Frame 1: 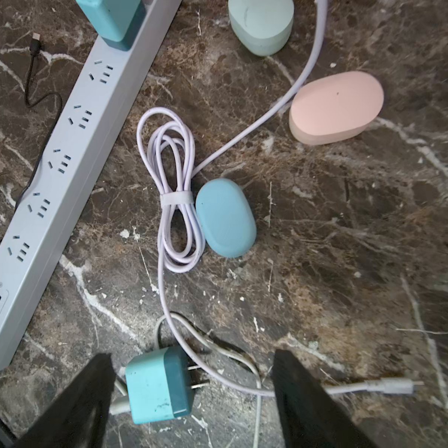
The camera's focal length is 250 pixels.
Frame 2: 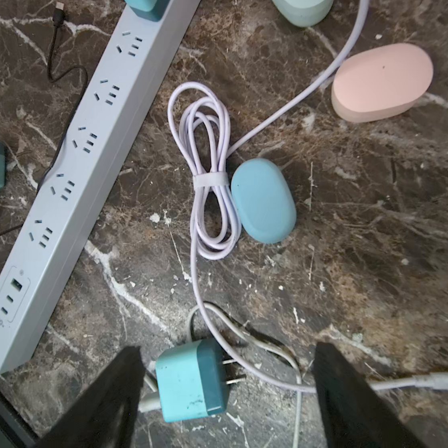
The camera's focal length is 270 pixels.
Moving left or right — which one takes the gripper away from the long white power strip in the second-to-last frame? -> Right
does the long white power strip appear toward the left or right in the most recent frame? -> Left
